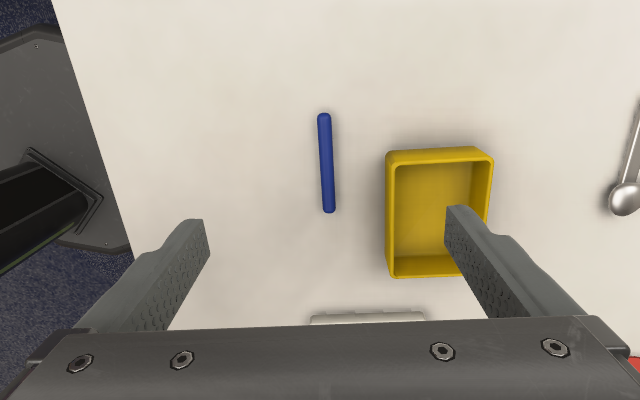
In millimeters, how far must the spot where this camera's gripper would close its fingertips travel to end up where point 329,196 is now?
94

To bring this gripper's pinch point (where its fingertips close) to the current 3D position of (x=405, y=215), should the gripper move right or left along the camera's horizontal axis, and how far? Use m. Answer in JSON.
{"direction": "right", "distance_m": 0.063}

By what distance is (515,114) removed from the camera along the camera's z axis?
0.236 meters

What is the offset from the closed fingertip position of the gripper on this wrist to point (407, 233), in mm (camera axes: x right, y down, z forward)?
(66, 12, 108)

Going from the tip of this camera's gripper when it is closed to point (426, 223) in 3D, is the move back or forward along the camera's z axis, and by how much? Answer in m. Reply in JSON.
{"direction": "forward", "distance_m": 0.104}

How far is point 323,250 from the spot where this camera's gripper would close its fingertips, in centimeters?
12.2

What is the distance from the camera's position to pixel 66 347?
0.074m

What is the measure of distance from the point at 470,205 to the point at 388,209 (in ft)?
0.210

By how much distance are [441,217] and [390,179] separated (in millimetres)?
66

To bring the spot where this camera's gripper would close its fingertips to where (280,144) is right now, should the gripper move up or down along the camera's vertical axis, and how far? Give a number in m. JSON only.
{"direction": "up", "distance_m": 0.054}

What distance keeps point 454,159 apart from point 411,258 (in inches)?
3.59

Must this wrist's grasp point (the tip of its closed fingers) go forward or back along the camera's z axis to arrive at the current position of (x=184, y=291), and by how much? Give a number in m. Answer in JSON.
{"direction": "back", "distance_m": 0.024}

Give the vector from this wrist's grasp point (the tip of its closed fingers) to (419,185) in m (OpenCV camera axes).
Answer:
(0.071, -0.025, 0.092)

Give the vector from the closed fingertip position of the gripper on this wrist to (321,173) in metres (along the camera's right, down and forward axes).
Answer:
(-0.001, -0.033, 0.087)

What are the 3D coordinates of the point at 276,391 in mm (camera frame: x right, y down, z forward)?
(-8, 33, 61)

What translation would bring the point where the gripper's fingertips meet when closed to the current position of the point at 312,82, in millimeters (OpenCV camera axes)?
(-7, -93, 69)

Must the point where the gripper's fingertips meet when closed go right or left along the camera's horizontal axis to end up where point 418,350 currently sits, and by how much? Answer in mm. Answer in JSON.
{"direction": "right", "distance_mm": 17}

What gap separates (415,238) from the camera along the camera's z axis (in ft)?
0.894

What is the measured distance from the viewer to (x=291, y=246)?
0.282m

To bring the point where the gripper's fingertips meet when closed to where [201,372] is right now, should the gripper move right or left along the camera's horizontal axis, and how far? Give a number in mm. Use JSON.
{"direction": "left", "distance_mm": 24}
